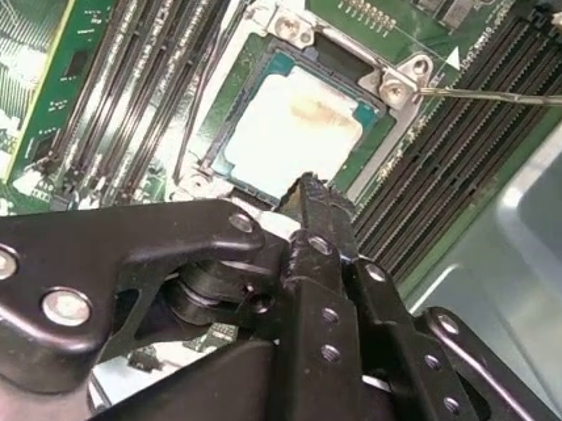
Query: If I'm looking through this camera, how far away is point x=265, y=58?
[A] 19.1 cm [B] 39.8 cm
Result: A
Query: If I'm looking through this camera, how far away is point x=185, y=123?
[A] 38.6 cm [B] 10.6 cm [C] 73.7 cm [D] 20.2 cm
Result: D
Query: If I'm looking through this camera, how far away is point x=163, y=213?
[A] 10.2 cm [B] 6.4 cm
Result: A
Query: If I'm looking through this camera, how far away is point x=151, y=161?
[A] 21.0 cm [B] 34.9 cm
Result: A
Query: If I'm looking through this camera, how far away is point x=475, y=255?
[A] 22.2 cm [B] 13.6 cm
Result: A
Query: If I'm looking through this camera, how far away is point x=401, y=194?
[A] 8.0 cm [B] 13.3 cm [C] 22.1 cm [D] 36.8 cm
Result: C
